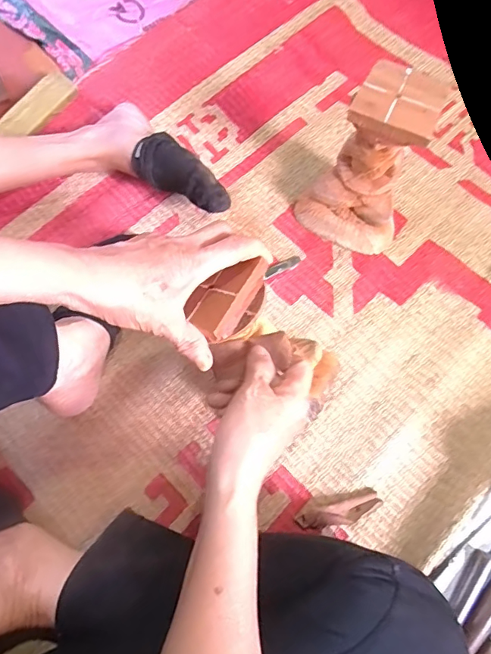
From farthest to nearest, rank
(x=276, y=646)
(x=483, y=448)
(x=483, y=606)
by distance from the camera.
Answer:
(x=483, y=448)
(x=483, y=606)
(x=276, y=646)

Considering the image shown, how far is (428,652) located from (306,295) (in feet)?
1.16

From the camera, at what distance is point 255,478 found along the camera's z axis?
34.3cm

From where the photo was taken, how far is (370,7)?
0.71 metres

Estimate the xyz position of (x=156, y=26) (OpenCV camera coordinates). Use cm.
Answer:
(-12.8, -43.5, 68.5)

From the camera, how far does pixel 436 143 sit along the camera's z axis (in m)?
0.63

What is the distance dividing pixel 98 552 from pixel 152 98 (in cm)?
55.3

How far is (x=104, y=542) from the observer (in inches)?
16.95

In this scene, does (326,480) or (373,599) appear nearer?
(373,599)

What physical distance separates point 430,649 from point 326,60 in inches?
26.97

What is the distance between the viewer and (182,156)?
1.670 feet

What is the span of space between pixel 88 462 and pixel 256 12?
65.2 cm

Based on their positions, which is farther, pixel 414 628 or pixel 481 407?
pixel 481 407

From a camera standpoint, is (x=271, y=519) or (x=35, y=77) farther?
(x=35, y=77)

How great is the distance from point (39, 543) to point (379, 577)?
295 mm

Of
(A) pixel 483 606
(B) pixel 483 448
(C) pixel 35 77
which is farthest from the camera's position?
(C) pixel 35 77

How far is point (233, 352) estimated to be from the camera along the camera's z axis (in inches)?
16.32

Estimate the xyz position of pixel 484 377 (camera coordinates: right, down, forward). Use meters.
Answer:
(0.261, 0.055, 0.518)

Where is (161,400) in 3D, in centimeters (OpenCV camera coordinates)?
(-9.0, 8.0, 51.3)

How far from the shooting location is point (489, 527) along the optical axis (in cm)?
46.0

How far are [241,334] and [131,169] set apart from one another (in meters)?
0.27

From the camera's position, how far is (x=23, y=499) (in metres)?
0.47

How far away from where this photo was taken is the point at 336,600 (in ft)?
1.11
